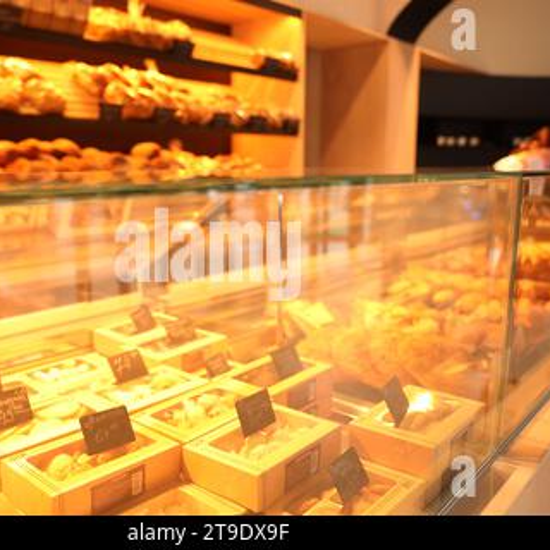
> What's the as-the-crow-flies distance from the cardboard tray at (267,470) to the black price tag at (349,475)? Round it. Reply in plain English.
Straight-line distance, the cardboard tray at (267,470) to the black price tag at (349,475): 11 cm.
